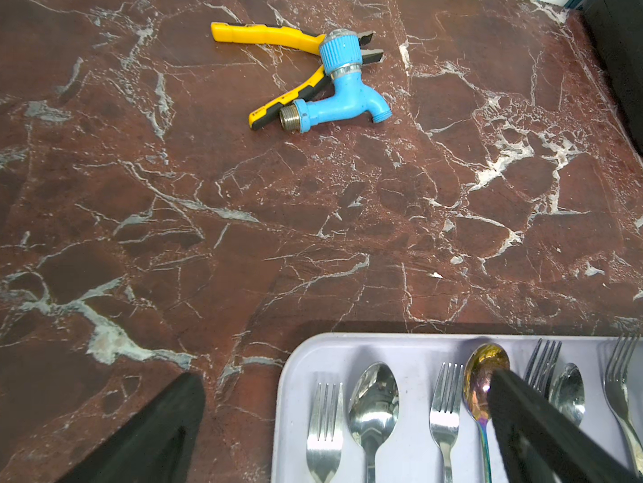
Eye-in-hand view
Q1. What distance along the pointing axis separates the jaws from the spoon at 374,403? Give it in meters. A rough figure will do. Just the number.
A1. 0.06

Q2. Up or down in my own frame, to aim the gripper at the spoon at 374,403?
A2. down

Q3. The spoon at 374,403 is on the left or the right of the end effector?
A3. right

